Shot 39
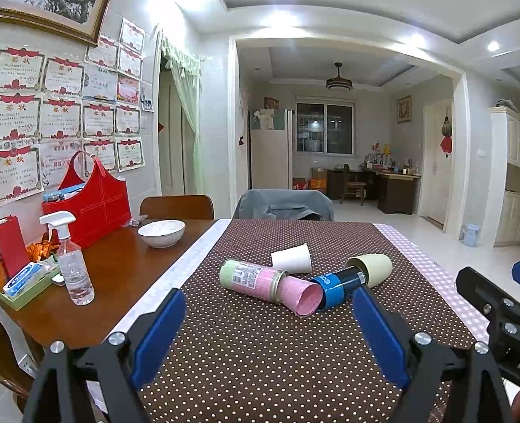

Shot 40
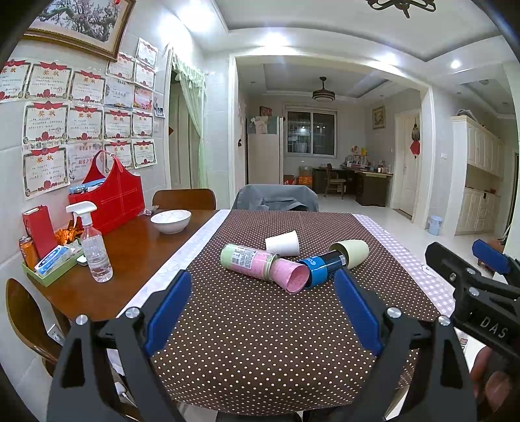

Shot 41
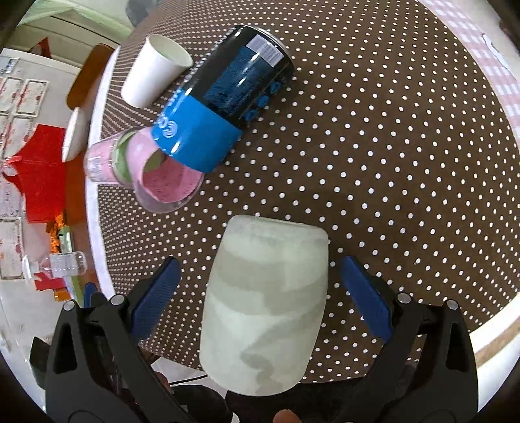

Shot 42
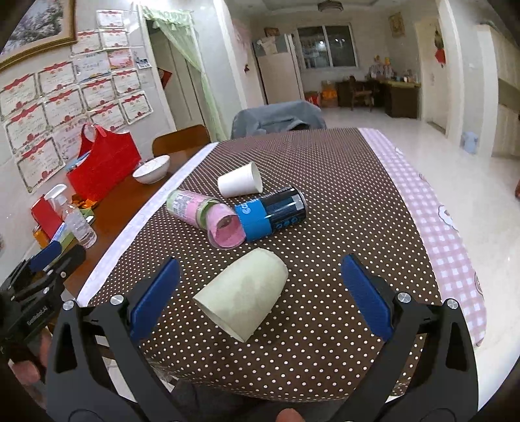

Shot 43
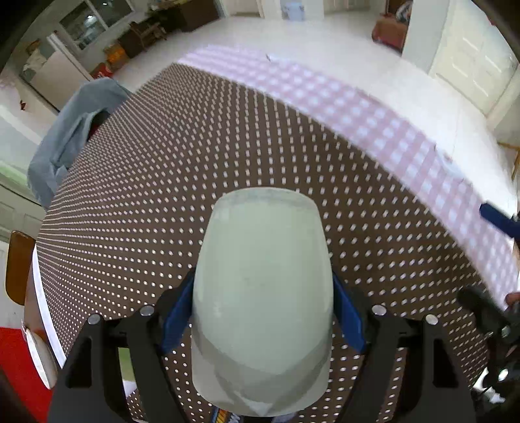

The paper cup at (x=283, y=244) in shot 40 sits 0.526 m from the camera.
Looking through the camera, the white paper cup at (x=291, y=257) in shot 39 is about 0.523 m away.
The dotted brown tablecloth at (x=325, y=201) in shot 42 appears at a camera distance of 0.383 m.
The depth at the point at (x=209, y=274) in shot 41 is 0.176 m.
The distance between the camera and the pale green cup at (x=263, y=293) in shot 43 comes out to 0.068 m.
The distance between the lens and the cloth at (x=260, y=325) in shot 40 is 0.316 m.
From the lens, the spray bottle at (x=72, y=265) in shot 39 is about 0.383 m away.
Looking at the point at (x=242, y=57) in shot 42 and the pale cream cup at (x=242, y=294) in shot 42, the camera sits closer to the pale cream cup at (x=242, y=294) in shot 42.
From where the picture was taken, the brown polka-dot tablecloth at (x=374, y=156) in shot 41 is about 0.124 m away.
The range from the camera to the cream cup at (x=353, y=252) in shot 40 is 0.445 m.
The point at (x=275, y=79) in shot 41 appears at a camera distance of 0.117 m.
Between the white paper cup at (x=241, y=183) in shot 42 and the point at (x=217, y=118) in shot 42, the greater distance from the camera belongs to the point at (x=217, y=118) in shot 42.
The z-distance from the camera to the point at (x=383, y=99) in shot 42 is 3.240 m.
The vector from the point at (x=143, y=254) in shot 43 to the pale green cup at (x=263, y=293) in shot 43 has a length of 0.177 m.
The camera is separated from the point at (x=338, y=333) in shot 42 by 0.183 m.
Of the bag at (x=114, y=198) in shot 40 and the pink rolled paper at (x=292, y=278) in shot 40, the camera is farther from the bag.
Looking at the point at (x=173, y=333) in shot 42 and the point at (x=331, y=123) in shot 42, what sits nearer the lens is the point at (x=173, y=333) in shot 42.
